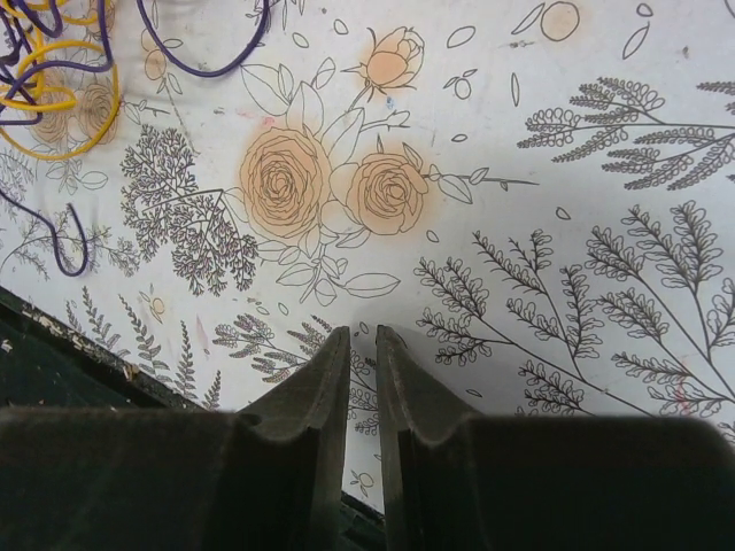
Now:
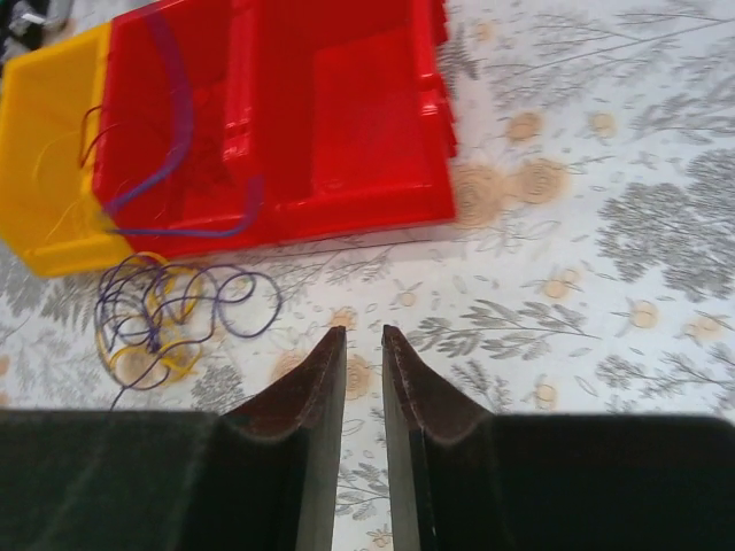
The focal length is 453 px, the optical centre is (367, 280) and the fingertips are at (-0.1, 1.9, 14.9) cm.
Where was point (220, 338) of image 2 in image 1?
[159, 71]
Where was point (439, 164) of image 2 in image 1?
out of view
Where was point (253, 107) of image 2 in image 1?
out of view
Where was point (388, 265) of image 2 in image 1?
out of view
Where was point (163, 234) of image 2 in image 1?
out of view
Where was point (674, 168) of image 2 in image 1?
out of view
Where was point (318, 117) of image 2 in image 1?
out of view
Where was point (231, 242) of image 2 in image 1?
out of view
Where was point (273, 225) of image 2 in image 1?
out of view
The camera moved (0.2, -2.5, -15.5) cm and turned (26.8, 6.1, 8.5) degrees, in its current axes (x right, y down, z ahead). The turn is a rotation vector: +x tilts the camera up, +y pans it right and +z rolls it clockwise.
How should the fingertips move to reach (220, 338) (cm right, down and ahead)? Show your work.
Same point in image 1: (159, 71)
Lens distortion: small
With the camera's turn undone = (159, 71) rotated by (-26.8, -6.1, -8.5) degrees = (104, 325)
Disparity in x = 104 - 220 = -116 px
Pixels from centre = 104 - 367 = -263 px
Depth = (focal length * move right - pixels from centre * move ahead) / disparity = (453 * 0.2 - (-263) * (-15.5)) / (-116) = (90.6 - 4076.5) / (-116) = -3985.9 / (-116) = 34.4 cm
Right of the camera = (x - centre x) * depth / focal length = (220 - 367) * 34.4 / 453 = -11.2 cm
Down from the camera = (y - centre y) * depth / focal length = (338 - 280) * 34.4 / 453 = 4.4 cm
Offset = (right, down, depth) - fingertips = (-11.2, 4.4, 34.4) - (-0.1, 1.9, 14.9) = (-11.1, 2.5, 19.5) cm
Between the fingers? no
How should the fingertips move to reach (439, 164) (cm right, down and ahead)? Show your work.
Same point in image 1: out of view, so can't triangulate
Depth by eye: about 24.4 cm
Right of the camera = (x - centre x) * depth / focal length = (439 - 367) * 24.4 / 453 = 3.9 cm
Down from the camera = (y - centre y) * depth / focal length = (164 - 280) * 24.4 / 453 = -6.2 cm
Offset = (right, down, depth) - fingertips = (3.9, -6.2, 24.4) - (-0.1, 1.9, 14.9) = (4.0, -8.1, 9.5) cm
Between the fingers? no
